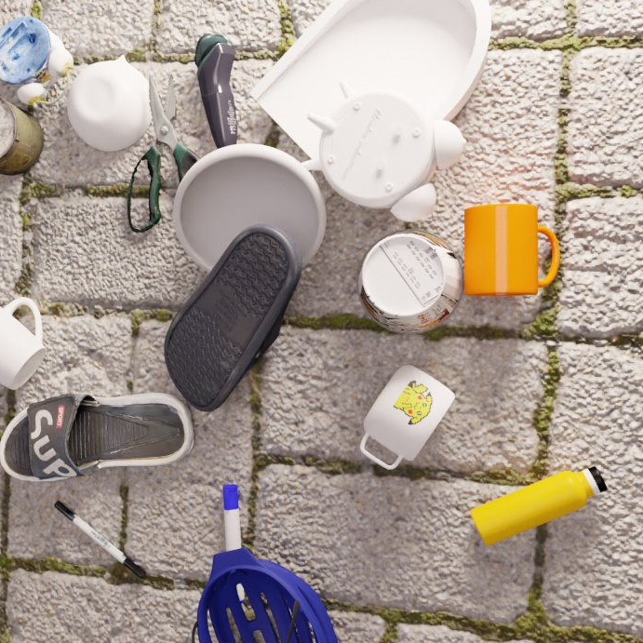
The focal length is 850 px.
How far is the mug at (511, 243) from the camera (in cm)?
94.5
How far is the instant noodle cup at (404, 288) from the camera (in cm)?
94.4
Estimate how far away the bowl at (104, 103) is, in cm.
107.4
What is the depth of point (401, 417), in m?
0.92
